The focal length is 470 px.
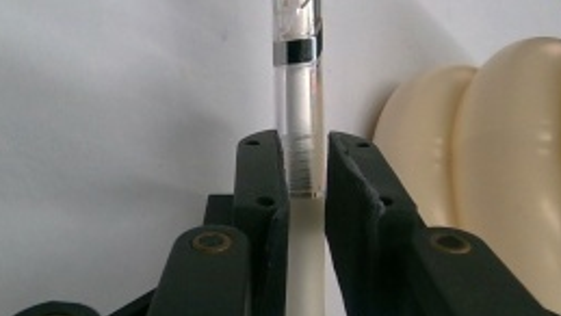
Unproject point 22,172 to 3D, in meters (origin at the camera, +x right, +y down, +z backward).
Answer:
(-0.050, 0.003, -0.089)

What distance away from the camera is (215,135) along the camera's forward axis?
4.89 inches

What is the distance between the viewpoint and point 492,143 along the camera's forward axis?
13.4 cm

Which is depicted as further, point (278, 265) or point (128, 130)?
point (128, 130)

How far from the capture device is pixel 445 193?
0.145 m

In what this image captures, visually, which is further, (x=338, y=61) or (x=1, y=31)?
(x=338, y=61)

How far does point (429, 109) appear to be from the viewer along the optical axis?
0.512 feet

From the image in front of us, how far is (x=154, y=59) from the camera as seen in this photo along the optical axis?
4.48 inches

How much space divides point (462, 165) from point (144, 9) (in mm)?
99

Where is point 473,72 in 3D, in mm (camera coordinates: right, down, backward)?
(67, -30, -164)

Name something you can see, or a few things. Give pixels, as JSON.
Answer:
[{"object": "clear pen", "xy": [295, 16]}]

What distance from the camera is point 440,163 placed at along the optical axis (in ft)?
0.480

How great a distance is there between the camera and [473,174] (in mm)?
137

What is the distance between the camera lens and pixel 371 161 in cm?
9.2

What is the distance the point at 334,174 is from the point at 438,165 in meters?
0.062

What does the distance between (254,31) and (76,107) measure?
6.1cm

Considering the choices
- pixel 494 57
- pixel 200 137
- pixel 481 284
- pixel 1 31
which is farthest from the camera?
pixel 494 57
